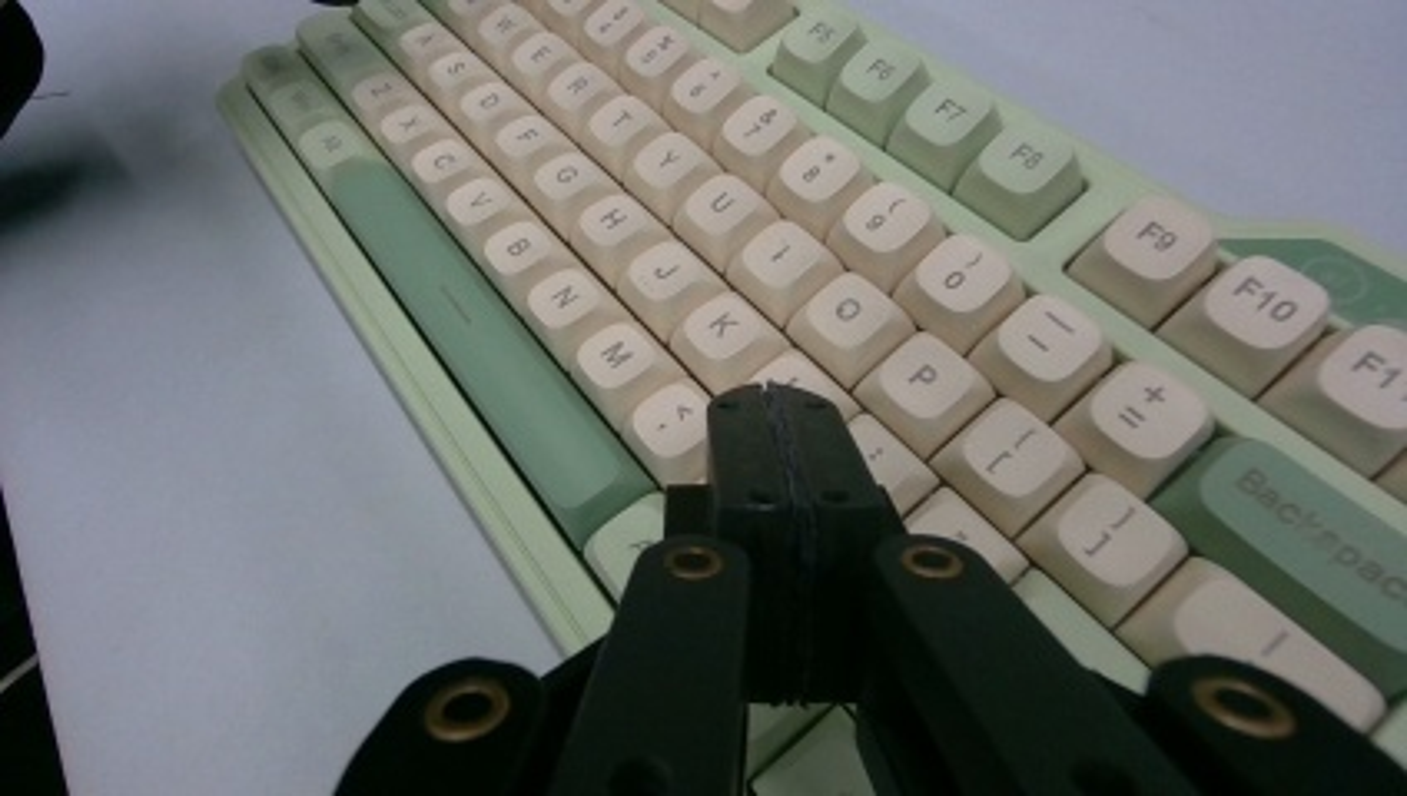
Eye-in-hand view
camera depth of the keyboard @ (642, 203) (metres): 0.16
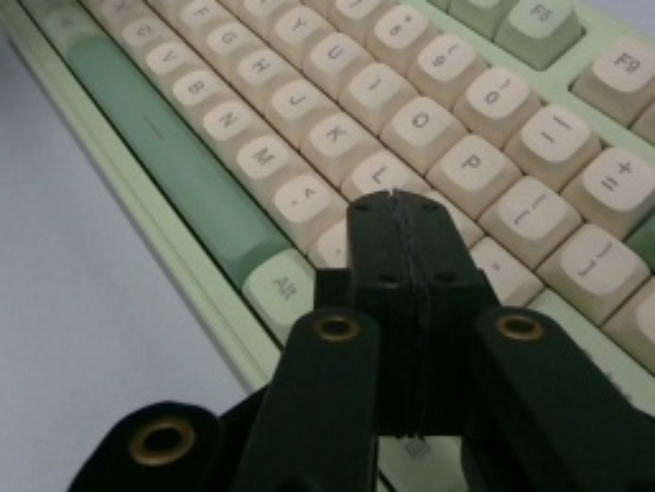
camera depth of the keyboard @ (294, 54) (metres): 0.18
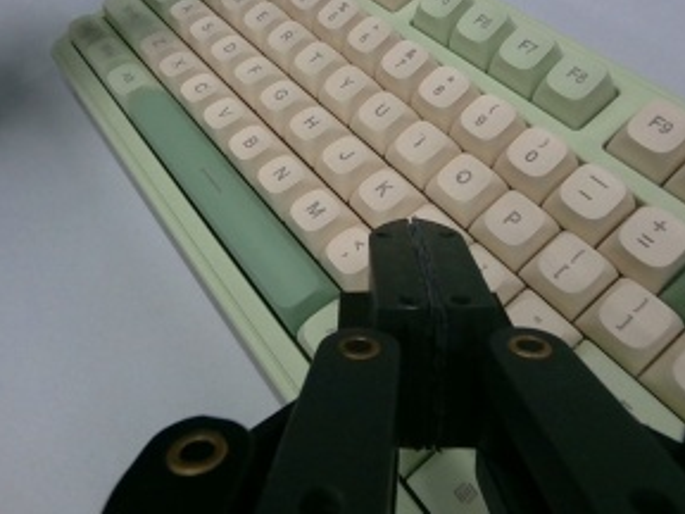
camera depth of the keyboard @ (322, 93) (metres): 0.18
